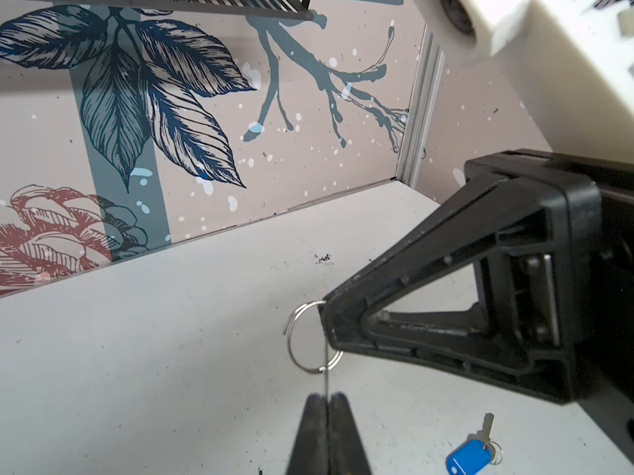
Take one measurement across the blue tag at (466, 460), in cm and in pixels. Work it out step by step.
Real span ≈ 4.3 cm
Edges: (449, 473), (484, 447)
Span in the image = √((484 − 449)² + (473 − 447)²) = 44 px
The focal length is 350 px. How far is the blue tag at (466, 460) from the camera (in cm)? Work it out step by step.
Distance = focal length × real span / span in the image = 350 × 4.3 / 44 = 34.2 cm
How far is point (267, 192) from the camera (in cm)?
68.1
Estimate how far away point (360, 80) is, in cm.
71.4
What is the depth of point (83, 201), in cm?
49.2
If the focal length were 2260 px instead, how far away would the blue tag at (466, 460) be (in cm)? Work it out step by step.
Distance = focal length × real span / span in the image = 2260 × 4.3 / 44 = 220.9 cm
